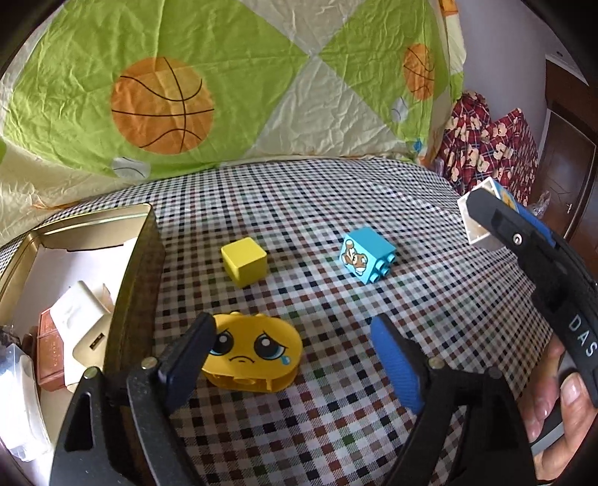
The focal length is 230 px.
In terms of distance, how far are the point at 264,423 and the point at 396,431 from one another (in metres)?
0.084

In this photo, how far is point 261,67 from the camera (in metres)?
0.255

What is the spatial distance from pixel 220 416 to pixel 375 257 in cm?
16.2

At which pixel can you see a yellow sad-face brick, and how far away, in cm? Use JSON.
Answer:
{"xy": [252, 353], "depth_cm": 10.9}

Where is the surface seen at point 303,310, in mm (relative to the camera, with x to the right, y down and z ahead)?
(9, 42, 172)

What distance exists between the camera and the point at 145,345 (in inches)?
4.72

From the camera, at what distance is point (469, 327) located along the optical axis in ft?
0.531

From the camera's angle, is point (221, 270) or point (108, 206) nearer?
point (221, 270)

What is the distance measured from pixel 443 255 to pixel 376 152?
1.069 feet

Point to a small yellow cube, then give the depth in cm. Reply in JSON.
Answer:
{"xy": [244, 261], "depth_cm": 17.3}

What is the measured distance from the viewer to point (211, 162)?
34.0 cm

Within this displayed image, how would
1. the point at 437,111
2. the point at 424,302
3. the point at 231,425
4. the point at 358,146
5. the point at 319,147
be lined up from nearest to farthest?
1. the point at 231,425
2. the point at 424,302
3. the point at 319,147
4. the point at 358,146
5. the point at 437,111

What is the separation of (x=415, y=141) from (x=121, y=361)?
668 mm

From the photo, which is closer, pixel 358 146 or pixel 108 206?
pixel 108 206

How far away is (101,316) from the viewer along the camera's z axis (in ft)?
0.290

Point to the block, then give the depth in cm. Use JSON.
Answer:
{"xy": [476, 230], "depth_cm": 10.1}

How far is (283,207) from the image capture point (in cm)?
28.2

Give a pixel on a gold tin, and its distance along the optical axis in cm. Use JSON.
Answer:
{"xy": [140, 262], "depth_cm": 13.7}

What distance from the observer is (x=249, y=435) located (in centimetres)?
9.9

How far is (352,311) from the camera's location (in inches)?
6.84

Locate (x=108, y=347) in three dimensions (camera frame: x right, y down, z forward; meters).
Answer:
(-0.089, 0.044, 0.077)
